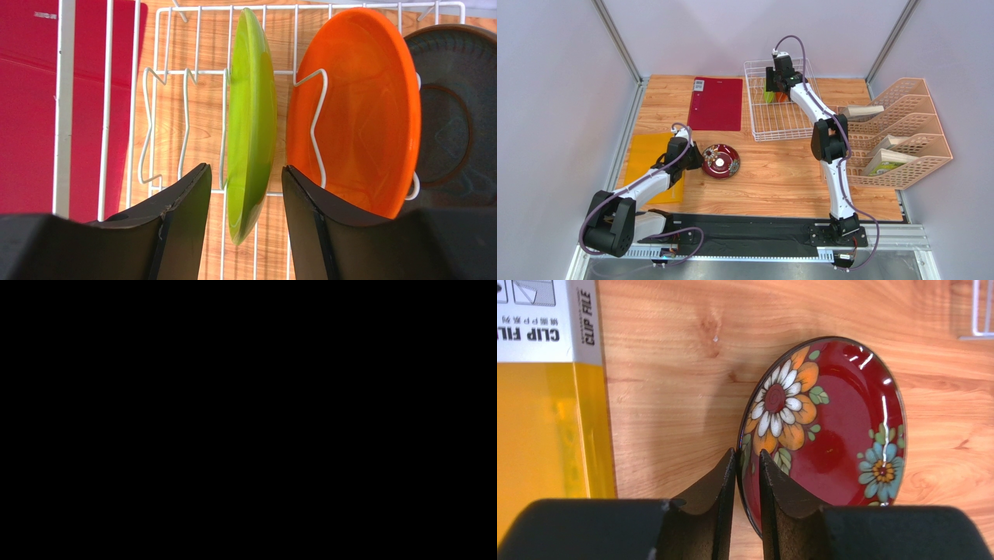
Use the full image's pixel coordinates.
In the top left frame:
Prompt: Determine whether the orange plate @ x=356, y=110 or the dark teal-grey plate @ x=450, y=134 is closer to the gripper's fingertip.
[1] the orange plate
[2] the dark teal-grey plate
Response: [1] the orange plate

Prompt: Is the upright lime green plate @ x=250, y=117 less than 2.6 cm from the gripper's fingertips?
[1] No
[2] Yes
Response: [1] No

